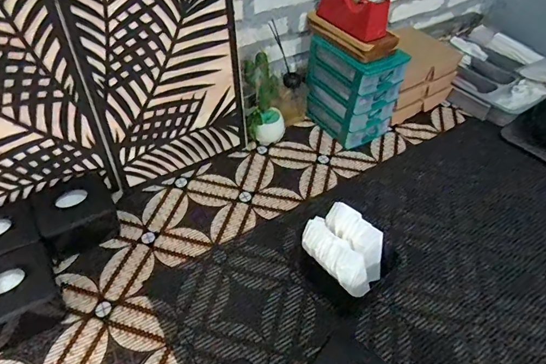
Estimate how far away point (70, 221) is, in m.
0.697
